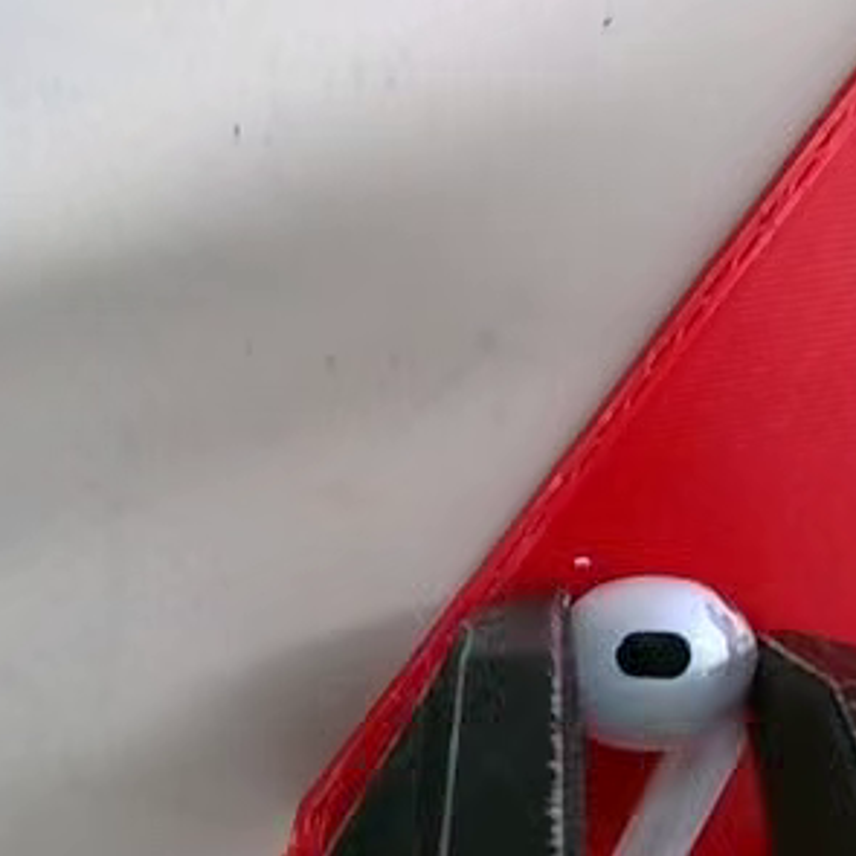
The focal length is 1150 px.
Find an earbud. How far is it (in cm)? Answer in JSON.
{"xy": [665, 657], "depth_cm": 9.5}
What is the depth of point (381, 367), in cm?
9.8
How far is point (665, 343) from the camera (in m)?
0.100
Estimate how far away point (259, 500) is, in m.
0.100
